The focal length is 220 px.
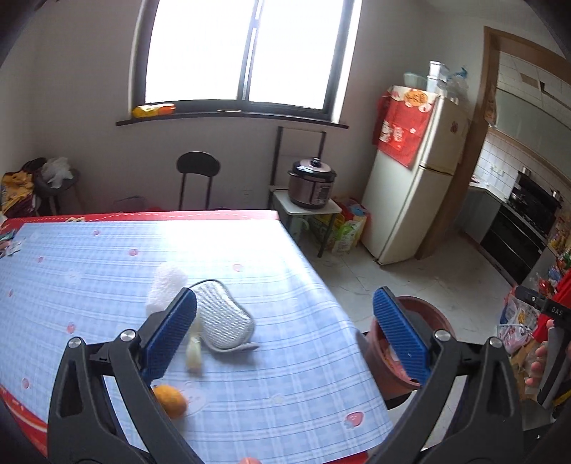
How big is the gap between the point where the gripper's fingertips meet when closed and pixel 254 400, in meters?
0.249

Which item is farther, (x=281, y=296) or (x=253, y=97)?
(x=253, y=97)

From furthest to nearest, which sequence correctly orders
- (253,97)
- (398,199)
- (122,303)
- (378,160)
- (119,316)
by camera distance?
(378,160)
(398,199)
(253,97)
(122,303)
(119,316)

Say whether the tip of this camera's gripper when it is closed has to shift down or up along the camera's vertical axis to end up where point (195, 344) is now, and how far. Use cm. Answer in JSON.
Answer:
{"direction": "down", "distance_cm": 14.6}

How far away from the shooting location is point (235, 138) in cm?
127.9

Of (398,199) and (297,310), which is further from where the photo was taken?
(398,199)

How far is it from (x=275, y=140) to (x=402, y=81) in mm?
1235

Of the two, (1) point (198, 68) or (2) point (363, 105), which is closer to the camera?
(1) point (198, 68)

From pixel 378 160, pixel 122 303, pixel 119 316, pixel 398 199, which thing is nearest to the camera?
pixel 119 316

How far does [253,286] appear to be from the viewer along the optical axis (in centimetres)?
43.2

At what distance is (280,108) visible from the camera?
4.552 feet

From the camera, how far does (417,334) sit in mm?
69

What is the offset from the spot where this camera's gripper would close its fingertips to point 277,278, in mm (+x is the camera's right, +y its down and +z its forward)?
(-16, 69, 327)

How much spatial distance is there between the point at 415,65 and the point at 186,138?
1.935 metres

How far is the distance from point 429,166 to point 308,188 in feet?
2.710

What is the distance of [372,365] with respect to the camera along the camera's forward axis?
1.212 feet

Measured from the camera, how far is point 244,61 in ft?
3.586

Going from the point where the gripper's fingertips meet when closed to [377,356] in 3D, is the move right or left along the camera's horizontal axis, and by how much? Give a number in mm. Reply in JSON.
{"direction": "right", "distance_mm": 183}

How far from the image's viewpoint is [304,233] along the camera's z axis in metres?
1.834

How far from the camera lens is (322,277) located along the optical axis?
1486mm

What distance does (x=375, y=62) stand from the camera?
120.8cm

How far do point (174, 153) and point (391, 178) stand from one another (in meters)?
1.483

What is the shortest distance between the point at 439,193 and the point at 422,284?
750 millimetres

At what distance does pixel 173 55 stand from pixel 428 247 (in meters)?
2.522

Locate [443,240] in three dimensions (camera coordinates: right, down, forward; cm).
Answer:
(192.0, 14.0, 217.3)

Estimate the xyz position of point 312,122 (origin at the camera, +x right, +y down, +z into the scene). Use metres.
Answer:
(0.185, -0.734, 1.388)

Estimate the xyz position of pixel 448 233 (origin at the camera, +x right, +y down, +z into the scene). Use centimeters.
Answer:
(218.8, 5.9, 235.7)
